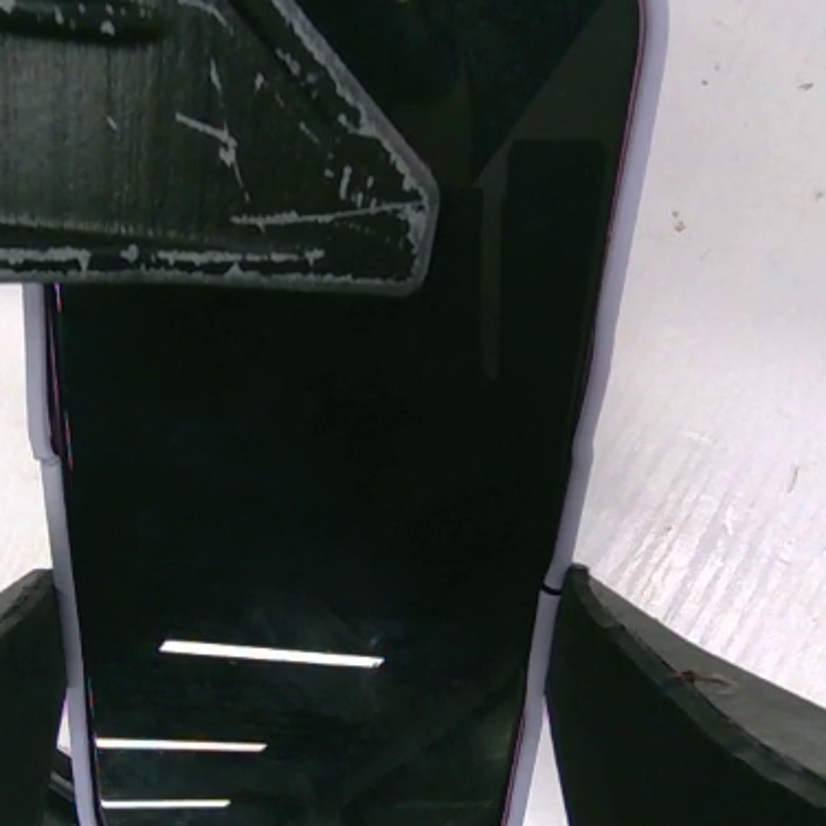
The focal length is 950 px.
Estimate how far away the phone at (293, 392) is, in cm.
12.7
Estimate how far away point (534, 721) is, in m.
0.15
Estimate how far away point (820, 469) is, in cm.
24.5
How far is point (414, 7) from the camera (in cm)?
10.5
